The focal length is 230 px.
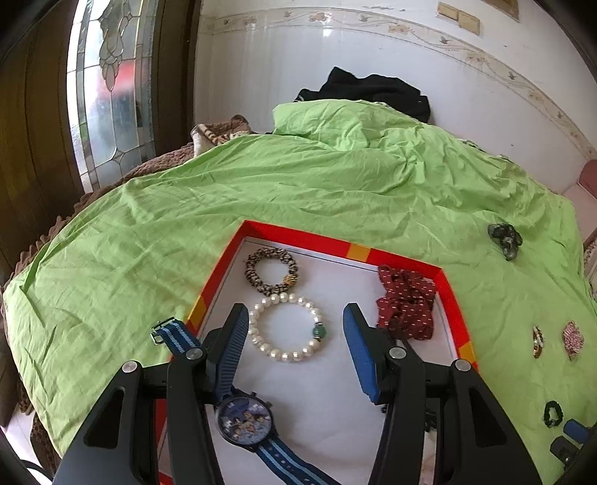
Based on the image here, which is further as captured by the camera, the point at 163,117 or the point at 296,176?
the point at 163,117

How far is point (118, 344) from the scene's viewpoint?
0.466ft

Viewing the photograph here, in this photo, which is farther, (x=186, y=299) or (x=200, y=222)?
(x=200, y=222)

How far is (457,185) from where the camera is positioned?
1.457 feet

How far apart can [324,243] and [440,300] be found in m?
0.170

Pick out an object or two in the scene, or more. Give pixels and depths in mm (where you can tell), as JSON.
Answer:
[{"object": "leopard-print hair tie", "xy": [272, 271]}, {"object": "dark green scrunchie", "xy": [506, 239]}, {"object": "pearl bracelet", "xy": [287, 327]}, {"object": "stained-glass window", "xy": [108, 86]}, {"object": "blue watch", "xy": [244, 418], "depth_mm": 120}, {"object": "red-rimmed white tray", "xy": [299, 239], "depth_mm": 267}]

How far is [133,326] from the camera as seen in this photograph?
15.8 cm

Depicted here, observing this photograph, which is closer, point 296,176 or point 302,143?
point 296,176

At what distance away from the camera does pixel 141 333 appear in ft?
0.510

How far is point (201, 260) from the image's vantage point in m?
0.239

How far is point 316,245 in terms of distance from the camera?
0.268 m

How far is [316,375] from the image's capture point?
164mm

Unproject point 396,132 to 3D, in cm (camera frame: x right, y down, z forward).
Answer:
(25.7, -30.2, 49.6)

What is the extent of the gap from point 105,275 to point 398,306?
313mm

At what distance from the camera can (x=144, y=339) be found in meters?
0.153

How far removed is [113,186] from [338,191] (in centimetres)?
47.3

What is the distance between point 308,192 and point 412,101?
0.513 metres

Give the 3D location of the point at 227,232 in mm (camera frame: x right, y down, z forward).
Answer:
(-86, -20, 274)
